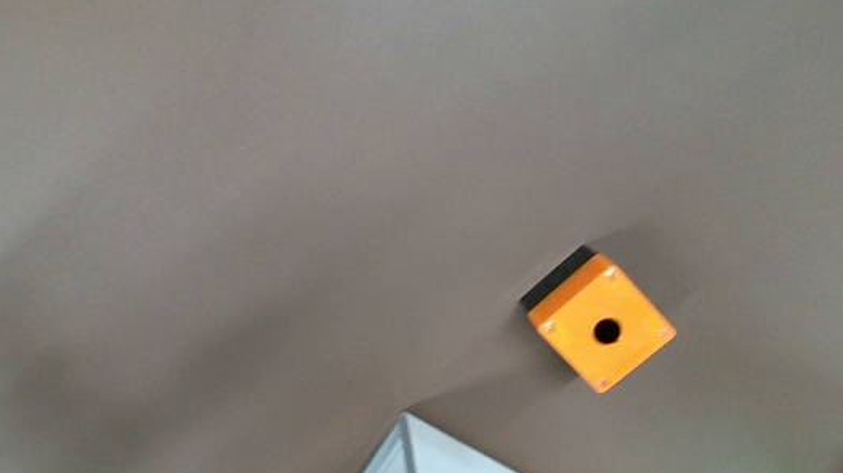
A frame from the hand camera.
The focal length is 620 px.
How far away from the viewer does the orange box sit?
0.455 m

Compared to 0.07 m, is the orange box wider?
yes

